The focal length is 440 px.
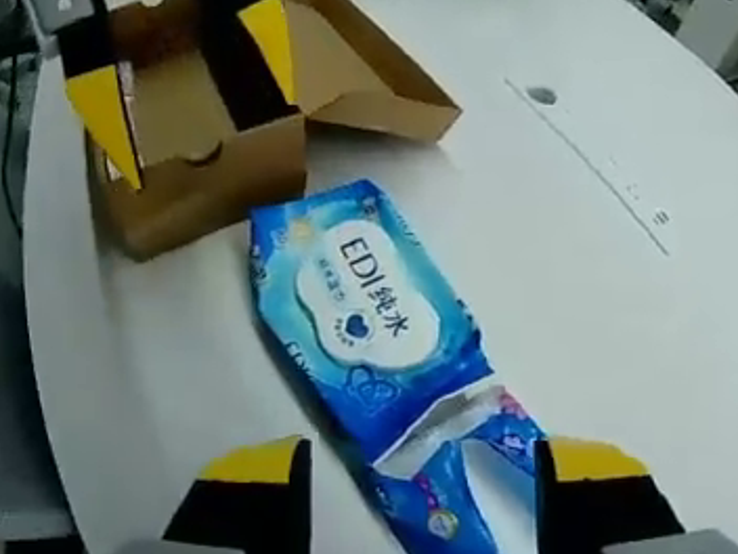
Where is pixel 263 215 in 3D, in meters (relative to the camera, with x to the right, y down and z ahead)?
(-0.074, -0.042, 0.299)

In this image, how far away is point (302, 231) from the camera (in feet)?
1.01

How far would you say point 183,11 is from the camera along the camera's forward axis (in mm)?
415

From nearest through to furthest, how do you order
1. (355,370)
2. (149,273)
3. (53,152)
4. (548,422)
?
(355,370) → (548,422) → (149,273) → (53,152)

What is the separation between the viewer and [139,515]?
9.10 inches

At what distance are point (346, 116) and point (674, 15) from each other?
333.6 centimetres

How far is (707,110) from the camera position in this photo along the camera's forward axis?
55.8cm

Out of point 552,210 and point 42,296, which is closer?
point 42,296

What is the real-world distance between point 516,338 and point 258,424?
0.20m

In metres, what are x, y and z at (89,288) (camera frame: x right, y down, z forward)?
(-0.227, 0.013, 0.305)

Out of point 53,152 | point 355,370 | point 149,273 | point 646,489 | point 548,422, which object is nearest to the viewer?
point 646,489

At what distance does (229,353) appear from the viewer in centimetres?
29.5

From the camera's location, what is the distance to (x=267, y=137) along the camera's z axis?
291mm

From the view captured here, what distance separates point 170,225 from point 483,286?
9.68 inches

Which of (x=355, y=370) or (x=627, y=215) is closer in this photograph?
(x=355, y=370)

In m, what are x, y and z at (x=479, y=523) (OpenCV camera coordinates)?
(0.053, 0.130, 0.199)

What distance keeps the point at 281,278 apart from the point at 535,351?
194 millimetres

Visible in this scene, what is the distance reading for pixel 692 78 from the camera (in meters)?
0.61

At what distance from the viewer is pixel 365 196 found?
32.4 cm

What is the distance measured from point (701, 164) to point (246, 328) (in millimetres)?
597

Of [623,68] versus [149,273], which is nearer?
[149,273]

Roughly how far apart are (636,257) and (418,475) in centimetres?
30.1

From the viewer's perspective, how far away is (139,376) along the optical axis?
27.8 cm
